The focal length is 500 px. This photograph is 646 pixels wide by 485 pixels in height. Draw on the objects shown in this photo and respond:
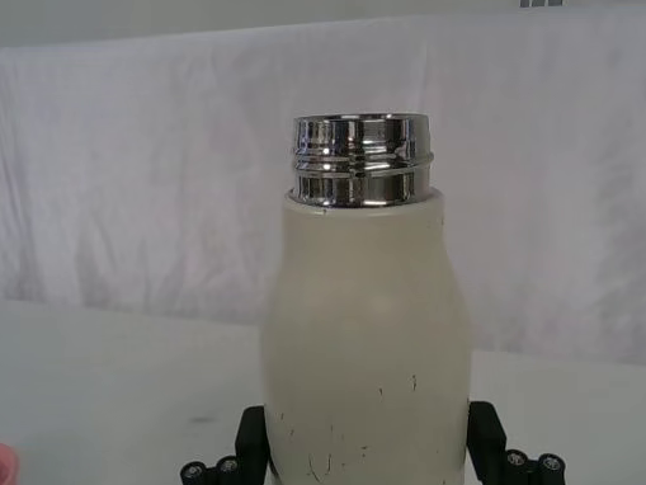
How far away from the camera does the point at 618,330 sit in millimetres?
472

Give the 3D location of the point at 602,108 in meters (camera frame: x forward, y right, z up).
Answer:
(0.430, 0.247, 0.119)

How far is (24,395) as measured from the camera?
458 millimetres

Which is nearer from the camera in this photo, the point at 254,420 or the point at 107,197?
the point at 254,420

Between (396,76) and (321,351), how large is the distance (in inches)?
16.26

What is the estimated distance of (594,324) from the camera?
47.9cm

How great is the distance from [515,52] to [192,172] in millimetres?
371

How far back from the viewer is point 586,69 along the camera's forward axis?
1.401 feet

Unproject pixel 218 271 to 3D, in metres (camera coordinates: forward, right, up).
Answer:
(0.621, -0.127, -0.035)

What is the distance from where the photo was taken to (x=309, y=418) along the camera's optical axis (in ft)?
0.440

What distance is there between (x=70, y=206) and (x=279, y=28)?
36.9 cm

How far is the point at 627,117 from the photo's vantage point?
1.394 feet

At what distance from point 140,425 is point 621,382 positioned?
0.408 m

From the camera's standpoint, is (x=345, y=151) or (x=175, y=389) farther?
(x=175, y=389)

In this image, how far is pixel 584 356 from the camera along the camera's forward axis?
490 mm

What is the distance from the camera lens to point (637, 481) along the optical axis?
12.09 inches

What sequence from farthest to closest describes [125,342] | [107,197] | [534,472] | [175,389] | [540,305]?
[107,197]
[125,342]
[540,305]
[175,389]
[534,472]

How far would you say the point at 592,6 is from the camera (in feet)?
1.371

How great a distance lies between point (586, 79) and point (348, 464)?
1.392 ft

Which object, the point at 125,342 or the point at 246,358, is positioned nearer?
the point at 246,358

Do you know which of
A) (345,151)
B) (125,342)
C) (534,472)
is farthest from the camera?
(125,342)

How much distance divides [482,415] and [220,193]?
0.482m

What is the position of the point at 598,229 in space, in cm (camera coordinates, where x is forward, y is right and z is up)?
(45.6, 26.0, 1.3)
